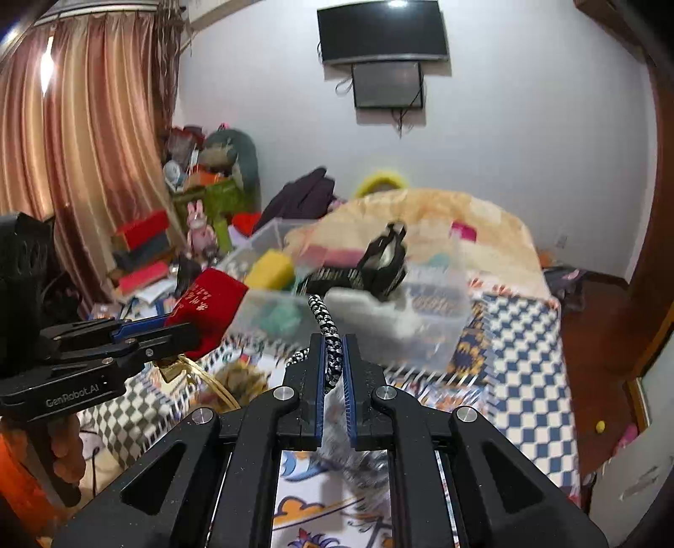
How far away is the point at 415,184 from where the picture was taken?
145.5 centimetres

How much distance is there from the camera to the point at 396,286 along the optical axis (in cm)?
22.3

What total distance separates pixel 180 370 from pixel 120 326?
0.062m

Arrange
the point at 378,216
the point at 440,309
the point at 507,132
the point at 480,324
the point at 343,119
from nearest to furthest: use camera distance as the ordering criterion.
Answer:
the point at 480,324
the point at 440,309
the point at 378,216
the point at 507,132
the point at 343,119

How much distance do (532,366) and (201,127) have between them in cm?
222.2

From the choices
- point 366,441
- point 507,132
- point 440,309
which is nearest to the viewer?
point 366,441

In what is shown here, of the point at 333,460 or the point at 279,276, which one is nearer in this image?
the point at 333,460

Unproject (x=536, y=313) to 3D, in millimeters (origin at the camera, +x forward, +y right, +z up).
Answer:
(245, 256, -41)

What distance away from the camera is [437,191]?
0.791 m

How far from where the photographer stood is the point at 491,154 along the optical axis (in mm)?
1170

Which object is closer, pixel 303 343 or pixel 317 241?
pixel 303 343

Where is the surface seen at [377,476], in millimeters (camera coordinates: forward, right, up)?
(140, 33, -136)

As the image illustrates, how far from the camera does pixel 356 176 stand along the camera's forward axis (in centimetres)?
156.3

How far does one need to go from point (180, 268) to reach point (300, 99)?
1315mm

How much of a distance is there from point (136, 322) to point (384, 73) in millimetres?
1556

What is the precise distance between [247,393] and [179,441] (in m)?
0.162

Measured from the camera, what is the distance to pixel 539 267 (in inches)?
22.61

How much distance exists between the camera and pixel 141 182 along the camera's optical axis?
1374 millimetres

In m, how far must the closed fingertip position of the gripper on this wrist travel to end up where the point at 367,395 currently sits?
0.052

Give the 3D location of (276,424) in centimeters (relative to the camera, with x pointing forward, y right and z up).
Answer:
(6.8, -1.6, -4.3)

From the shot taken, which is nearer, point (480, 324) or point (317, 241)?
point (480, 324)

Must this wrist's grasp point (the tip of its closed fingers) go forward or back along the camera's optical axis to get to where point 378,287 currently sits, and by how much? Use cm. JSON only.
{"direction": "forward", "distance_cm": 7.9}

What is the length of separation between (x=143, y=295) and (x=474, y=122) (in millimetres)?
1786

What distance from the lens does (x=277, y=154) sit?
5.394ft

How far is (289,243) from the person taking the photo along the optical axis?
0.377m

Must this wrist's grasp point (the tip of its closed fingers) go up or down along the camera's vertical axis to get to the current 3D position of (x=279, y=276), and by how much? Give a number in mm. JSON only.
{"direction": "up", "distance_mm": 40}

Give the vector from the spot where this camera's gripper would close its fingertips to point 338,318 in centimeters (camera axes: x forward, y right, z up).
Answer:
(7.8, 0.6, 0.6)
